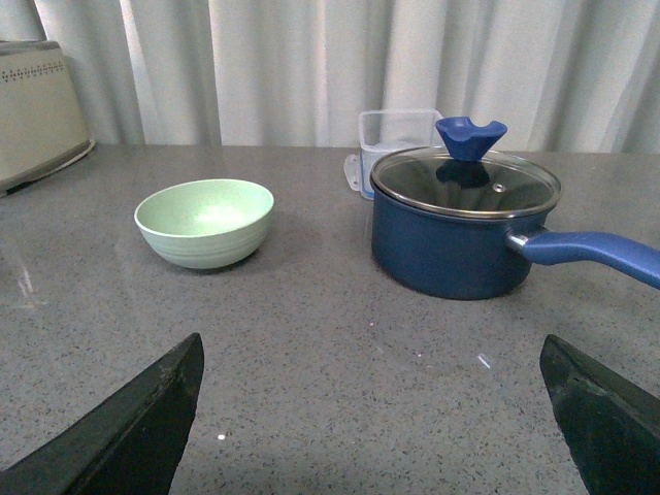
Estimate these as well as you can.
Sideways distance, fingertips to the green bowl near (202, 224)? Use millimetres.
That's 154mm left.
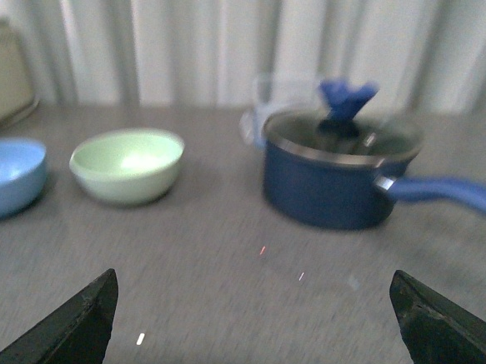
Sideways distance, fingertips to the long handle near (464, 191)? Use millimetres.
That's 179mm right.
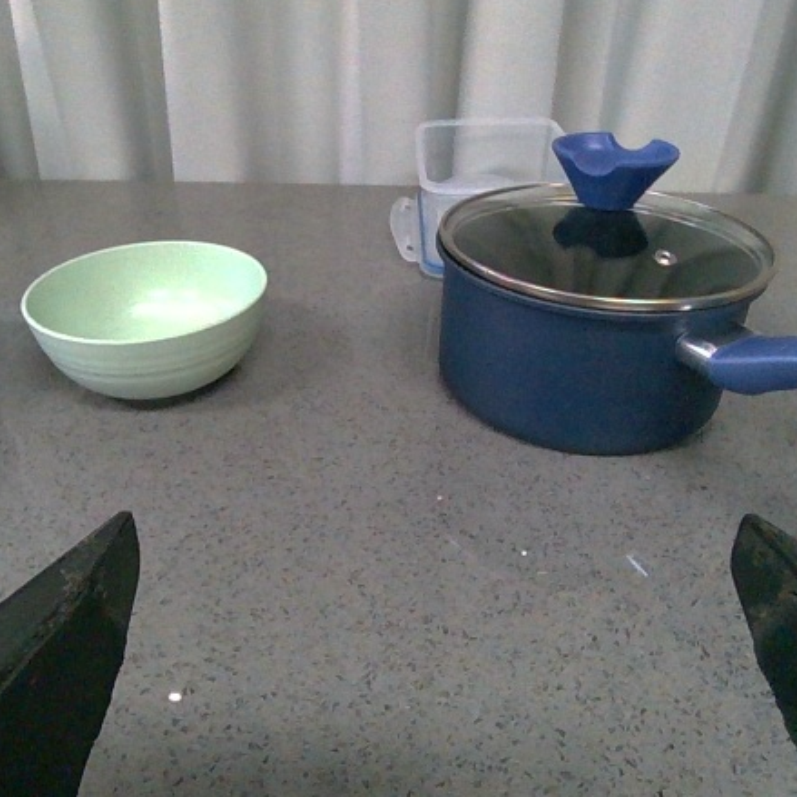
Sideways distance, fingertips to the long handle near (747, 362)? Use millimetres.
That's 149mm right.
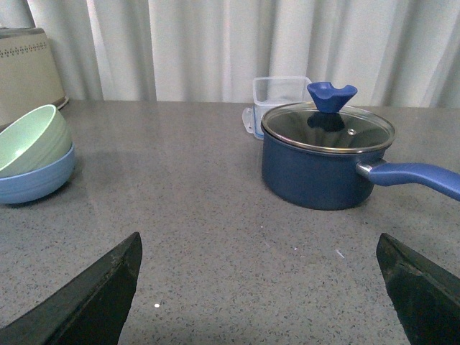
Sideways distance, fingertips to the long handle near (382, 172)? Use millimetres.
That's 149mm right.
